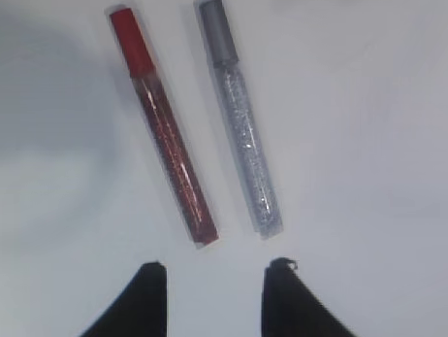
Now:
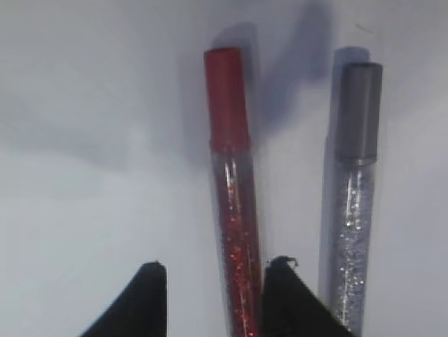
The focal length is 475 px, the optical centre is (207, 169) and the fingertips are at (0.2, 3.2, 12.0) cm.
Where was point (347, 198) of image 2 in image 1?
[229, 89]
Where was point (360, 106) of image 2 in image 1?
[215, 26]
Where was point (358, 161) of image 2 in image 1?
[225, 62]
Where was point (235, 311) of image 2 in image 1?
[180, 192]
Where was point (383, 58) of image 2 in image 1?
out of view
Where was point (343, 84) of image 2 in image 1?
[203, 18]
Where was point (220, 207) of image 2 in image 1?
[148, 118]
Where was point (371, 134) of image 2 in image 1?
[229, 43]
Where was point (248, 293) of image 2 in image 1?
[184, 172]
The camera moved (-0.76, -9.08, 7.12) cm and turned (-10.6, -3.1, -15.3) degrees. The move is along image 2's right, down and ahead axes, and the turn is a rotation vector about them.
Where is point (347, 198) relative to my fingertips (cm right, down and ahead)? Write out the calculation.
In image 1: (229, 89)
Lens distortion: small
With the camera's turn undone = (229, 89) rotated by (10.6, 3.1, 15.3) degrees = (290, 8)
Shift in y = 8 - 198 = -190 px
Pixels from centre = 8 - 169 = -161 px
Depth = (focal length × move down - pixels from centre × move ahead) / shift = (475 × (-9.08) - (-161) × 7.12) / (-190) = (-4313 - (-1146.32)) / (-190) = -3166.68 / (-190) = 16.7 cm
Right of the camera = (x - centre x) × depth / focal length = (347 - 207) × 16.7 / 475 = 4.9 cm
Down from the camera = (y - centre y) × depth / focal length = (198 - 169) × 16.7 / 475 = 1.0 cm
Offset = (right, down, depth) - fingertips = (4.9, 1.0, 16.7) - (0.2, 3.2, 12.0) = (4.7, -2.2, 4.7) cm
If I closed now, would that point be between the fingertips? no
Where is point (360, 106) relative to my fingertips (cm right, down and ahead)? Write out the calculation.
In image 1: (215, 26)
Lens distortion: small
With the camera's turn undone = (215, 26) rotated by (10.6, 3.1, 15.3) degrees = (295, -65)
Shift in y = -65 - 106 = -171 px
Pixels from centre = -65 - 169 = -234 px
Depth = (focal length × move down - pixels from centre × move ahead) / shift = (475 × (-9.08) - (-234) × 7.12) / (-171) = (-4313 - (-1666.08)) / (-171) = -2646.92 / (-171) = 15.5 cm
Right of the camera = (x - centre x) × depth / focal length = (360 - 207) × 15.5 / 475 = 5.0 cm
Down from the camera = (y - centre y) × depth / focal length = (106 - 169) × 15.5 / 475 = -2.1 cm
Offset = (right, down, depth) - fingertips = (5.0, -2.1, 15.5) - (0.2, 3.2, 12.0) = (4.8, -5.3, 3.5) cm
If I closed now, would that point be between the fingertips? no
